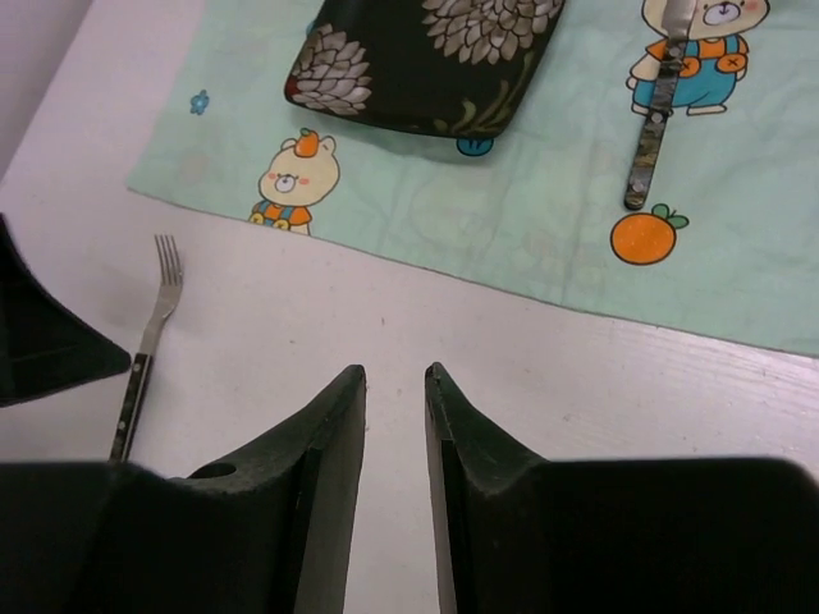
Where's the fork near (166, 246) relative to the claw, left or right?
left
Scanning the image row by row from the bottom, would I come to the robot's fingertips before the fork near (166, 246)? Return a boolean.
True
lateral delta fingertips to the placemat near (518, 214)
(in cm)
7.5 to the right
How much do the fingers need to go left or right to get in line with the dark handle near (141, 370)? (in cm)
21.3 to the left
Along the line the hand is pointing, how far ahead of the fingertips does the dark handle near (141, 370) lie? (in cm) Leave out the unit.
14.5
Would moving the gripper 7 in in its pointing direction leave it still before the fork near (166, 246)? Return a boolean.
True
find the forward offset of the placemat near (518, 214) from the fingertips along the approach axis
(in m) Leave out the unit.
0.175
